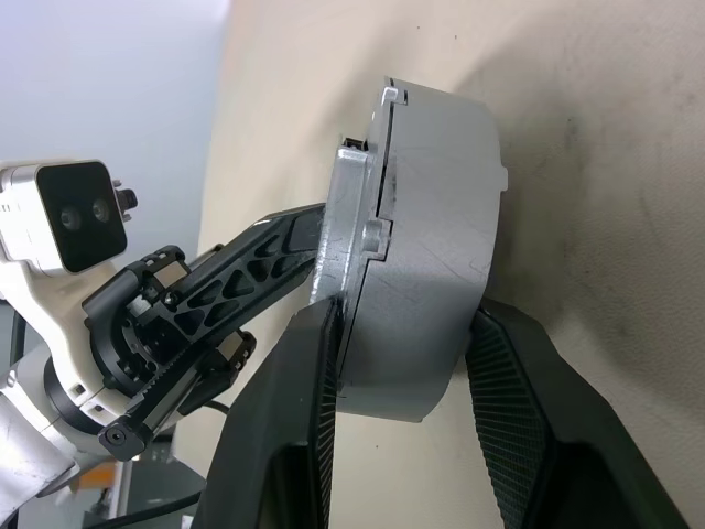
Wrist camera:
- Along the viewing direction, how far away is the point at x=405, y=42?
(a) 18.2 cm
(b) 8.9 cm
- a
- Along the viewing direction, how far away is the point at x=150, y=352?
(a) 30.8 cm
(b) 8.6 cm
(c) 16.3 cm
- c
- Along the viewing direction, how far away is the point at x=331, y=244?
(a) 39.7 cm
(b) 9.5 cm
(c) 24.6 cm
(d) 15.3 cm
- b
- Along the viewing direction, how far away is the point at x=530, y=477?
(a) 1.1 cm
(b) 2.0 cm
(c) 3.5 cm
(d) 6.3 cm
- d
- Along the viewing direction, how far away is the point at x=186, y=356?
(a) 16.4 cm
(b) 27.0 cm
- a
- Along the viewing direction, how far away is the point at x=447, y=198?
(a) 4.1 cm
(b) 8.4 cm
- b
